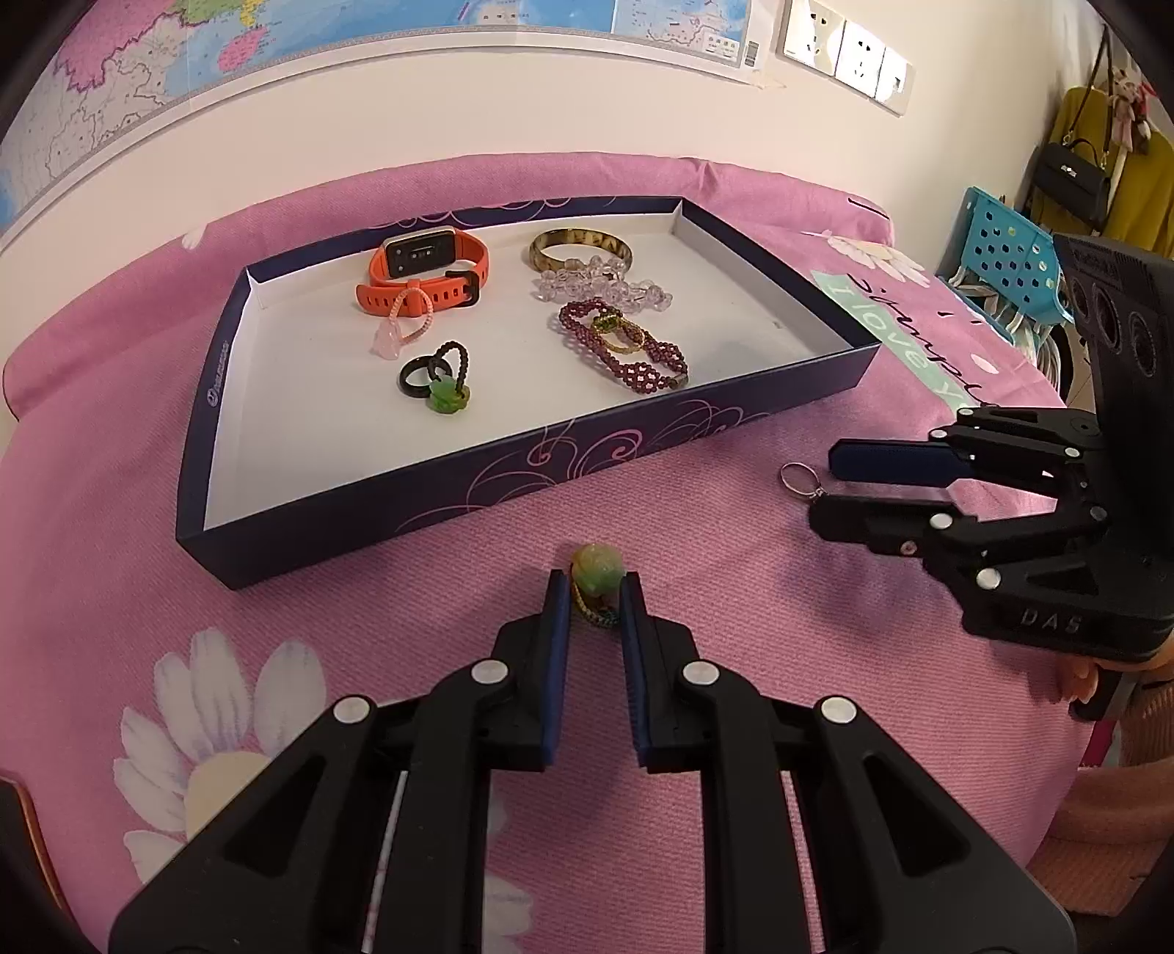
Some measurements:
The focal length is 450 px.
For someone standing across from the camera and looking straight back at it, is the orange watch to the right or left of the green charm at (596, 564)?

right

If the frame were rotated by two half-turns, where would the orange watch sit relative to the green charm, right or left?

left

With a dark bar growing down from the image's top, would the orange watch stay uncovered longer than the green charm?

no

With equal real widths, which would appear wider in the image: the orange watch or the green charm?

the green charm

